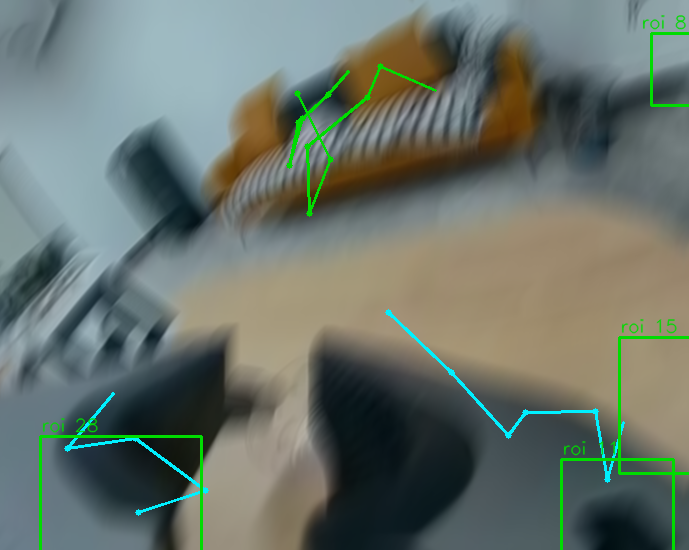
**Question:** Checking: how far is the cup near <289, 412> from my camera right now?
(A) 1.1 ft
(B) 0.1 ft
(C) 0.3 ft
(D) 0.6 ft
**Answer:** A

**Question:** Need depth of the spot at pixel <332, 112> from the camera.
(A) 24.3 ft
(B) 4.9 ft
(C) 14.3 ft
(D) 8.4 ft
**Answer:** B

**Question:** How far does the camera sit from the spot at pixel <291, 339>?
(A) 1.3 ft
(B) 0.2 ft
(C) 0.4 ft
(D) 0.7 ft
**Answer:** A

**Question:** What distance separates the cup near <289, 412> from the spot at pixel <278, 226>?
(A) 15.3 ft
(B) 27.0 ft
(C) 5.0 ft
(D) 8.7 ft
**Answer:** C

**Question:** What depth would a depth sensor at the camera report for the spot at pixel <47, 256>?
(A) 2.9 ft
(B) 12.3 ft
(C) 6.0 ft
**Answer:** C

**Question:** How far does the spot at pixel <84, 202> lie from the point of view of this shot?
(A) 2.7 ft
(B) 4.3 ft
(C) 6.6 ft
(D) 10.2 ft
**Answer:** C

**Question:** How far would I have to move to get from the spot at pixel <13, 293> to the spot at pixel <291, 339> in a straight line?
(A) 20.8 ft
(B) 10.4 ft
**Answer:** B

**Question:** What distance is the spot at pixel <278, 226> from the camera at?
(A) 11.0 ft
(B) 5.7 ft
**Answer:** B

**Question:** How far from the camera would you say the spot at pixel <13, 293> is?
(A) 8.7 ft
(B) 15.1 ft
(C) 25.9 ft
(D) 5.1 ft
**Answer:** D

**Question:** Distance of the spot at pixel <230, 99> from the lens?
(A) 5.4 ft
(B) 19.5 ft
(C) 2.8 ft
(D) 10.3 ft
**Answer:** A

